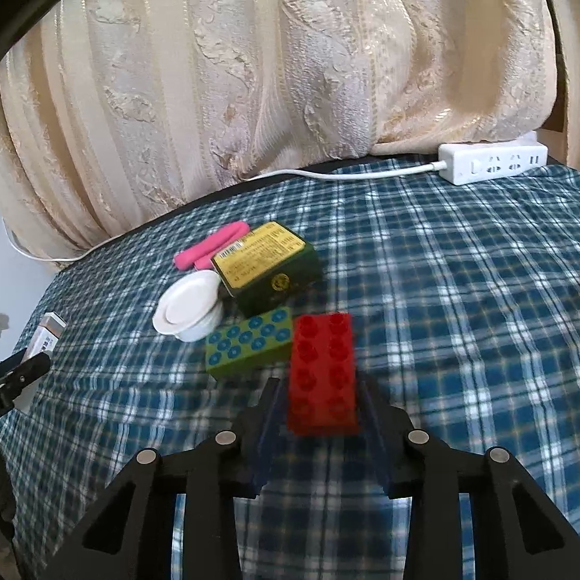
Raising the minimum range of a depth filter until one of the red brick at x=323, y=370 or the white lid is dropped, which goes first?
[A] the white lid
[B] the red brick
B
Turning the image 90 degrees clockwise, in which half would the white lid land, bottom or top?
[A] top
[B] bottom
A
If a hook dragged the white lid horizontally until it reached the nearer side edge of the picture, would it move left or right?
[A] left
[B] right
A
